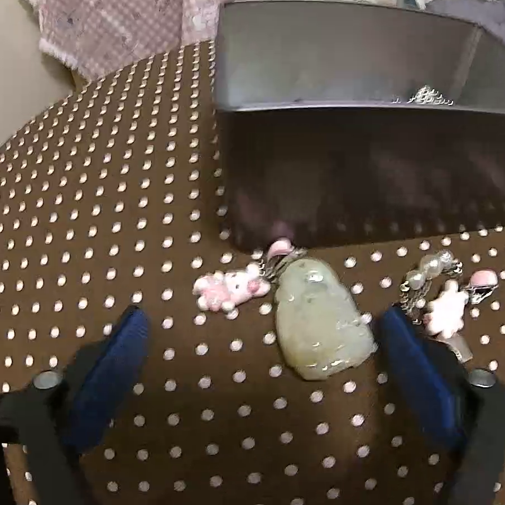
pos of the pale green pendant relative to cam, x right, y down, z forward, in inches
(0.8, 1.3, 4.4)

